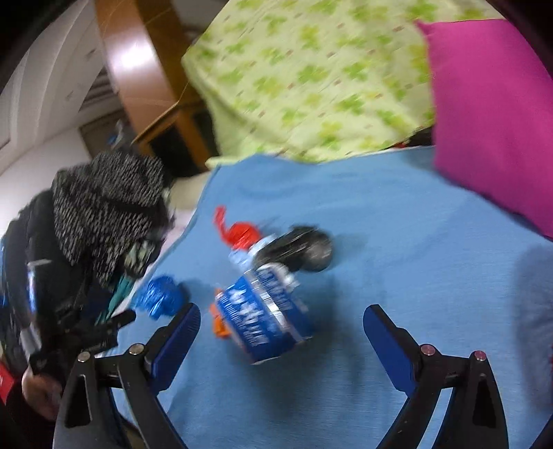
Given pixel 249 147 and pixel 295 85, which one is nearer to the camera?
pixel 295 85

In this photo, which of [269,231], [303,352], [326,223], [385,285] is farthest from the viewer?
[269,231]

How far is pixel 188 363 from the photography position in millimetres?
237

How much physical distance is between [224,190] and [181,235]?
0.639 ft

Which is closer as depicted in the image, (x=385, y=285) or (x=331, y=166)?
(x=385, y=285)

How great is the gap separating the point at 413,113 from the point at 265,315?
0.852 m

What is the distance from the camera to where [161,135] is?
88.2 centimetres

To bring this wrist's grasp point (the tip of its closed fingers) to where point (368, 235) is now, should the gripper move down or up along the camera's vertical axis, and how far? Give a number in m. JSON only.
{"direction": "up", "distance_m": 0.049}

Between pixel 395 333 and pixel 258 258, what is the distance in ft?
0.732

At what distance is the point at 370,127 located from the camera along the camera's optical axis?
0.662 metres

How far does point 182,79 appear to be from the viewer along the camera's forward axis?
766 millimetres

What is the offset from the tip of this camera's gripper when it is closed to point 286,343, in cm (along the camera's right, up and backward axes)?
(0.5, -5.3, -4.8)

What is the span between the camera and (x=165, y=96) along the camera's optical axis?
2.406ft

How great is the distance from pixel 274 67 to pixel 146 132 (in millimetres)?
739

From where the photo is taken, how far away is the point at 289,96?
2.499 feet

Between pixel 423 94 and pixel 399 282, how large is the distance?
0.687 m

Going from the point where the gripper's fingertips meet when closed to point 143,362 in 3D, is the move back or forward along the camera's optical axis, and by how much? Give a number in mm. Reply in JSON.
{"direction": "back", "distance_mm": 67}

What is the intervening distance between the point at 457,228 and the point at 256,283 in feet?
0.992

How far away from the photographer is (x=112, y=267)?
1.459 ft

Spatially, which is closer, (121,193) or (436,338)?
(436,338)

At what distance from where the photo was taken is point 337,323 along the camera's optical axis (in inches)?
8.51

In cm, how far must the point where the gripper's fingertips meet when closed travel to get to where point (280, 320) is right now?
6.0

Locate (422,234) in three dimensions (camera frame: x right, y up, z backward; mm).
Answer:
(208, 13, -261)

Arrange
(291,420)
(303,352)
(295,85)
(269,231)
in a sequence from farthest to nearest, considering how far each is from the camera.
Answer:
1. (295,85)
2. (269,231)
3. (303,352)
4. (291,420)

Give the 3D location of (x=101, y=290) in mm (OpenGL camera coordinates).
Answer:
(-476, -124, -406)

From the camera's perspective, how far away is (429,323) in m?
0.168

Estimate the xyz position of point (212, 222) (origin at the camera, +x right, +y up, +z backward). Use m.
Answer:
(-0.189, 0.058, -0.571)
